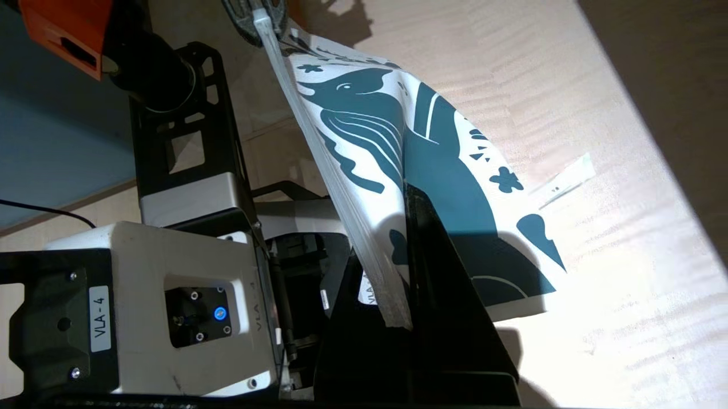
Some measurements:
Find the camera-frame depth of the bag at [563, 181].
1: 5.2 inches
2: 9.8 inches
2
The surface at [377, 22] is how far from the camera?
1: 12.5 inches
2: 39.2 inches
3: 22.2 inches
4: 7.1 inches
1
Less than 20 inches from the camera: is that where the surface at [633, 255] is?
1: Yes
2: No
1
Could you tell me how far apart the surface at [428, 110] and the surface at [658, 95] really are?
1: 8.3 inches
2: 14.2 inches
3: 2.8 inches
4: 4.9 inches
1
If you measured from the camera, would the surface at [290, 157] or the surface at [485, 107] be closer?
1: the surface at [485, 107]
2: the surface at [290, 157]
1
